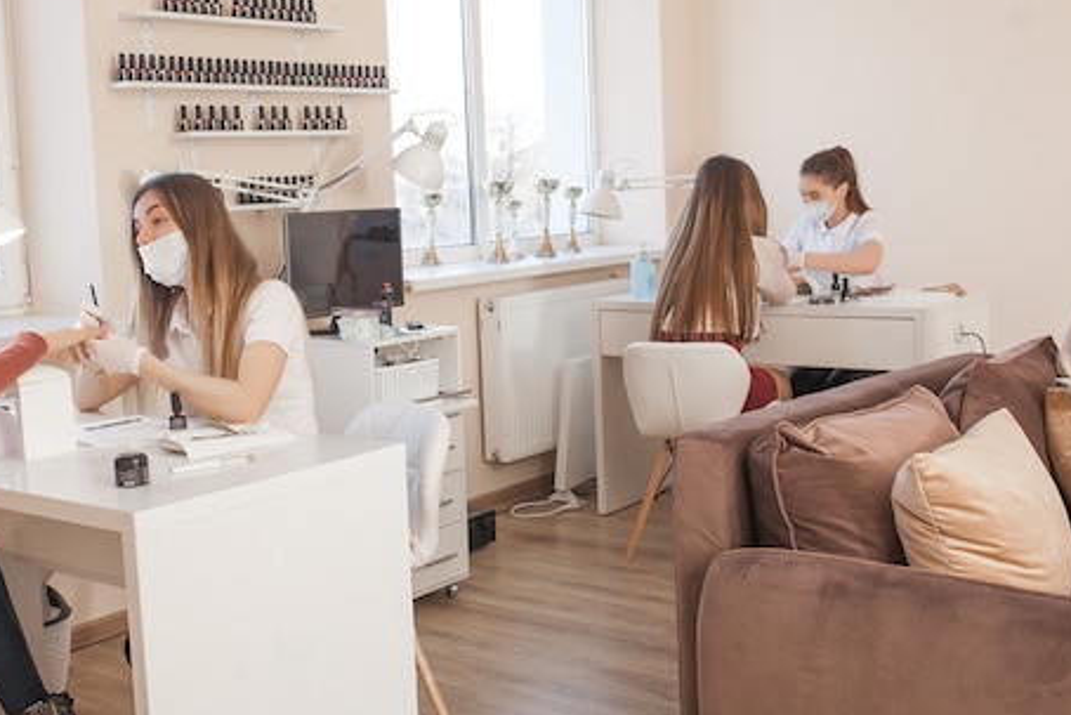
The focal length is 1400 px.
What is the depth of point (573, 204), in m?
5.73
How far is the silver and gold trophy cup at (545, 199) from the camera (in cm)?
552.9
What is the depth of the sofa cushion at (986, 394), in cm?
299.8
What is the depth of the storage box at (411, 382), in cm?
408.6
